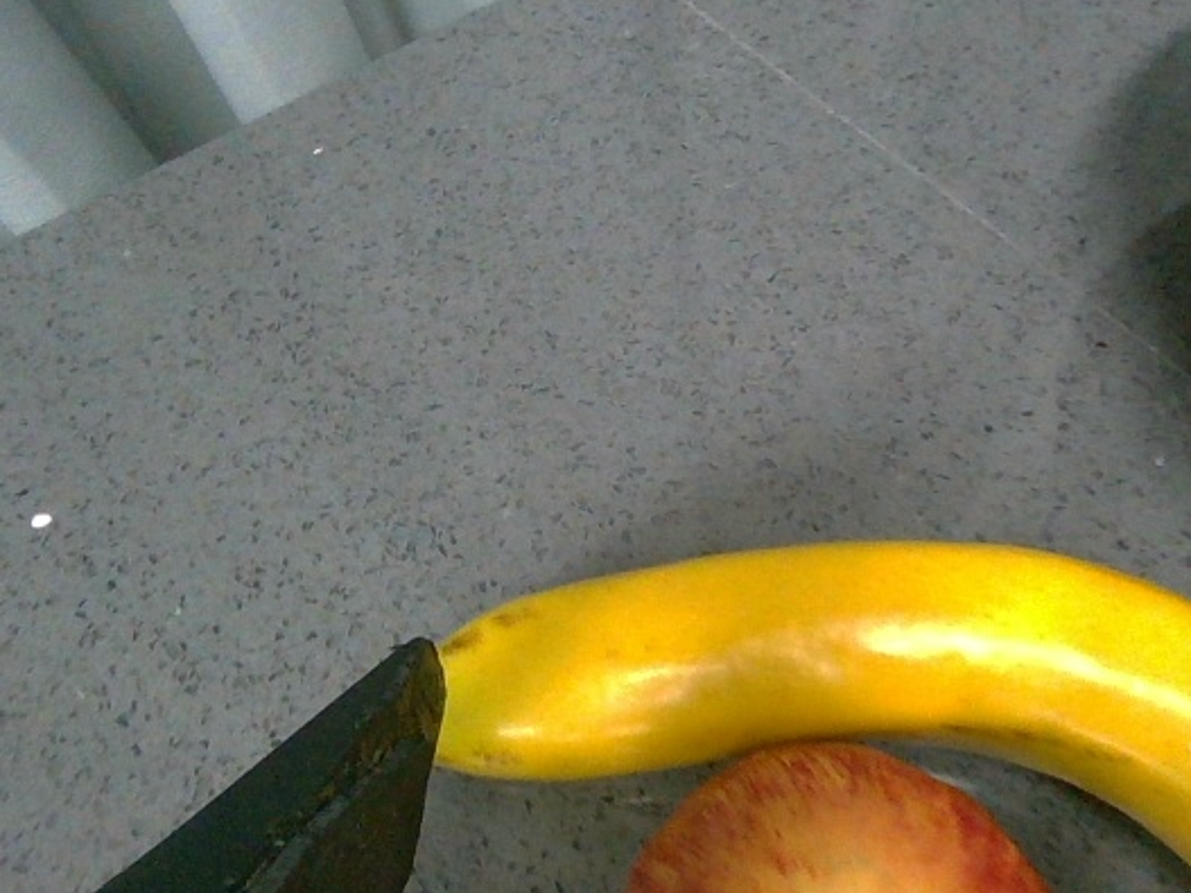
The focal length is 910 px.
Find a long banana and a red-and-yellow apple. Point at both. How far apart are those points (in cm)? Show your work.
Long banana: at (1047, 663), depth ≈ 13.7 cm
Red-and-yellow apple: at (821, 869), depth ≈ 10.8 cm
Gap across the image ≈ 4.2 cm
Depth gap = 13.7 - 10.8 = 2.9 cm
Straight-line distance = √(gap across the image² + depth gap²) = √(4.2² + 2.9²) = 5.1 cm
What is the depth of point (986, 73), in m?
0.269
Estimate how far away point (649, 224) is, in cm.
24.1
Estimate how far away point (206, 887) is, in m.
0.064
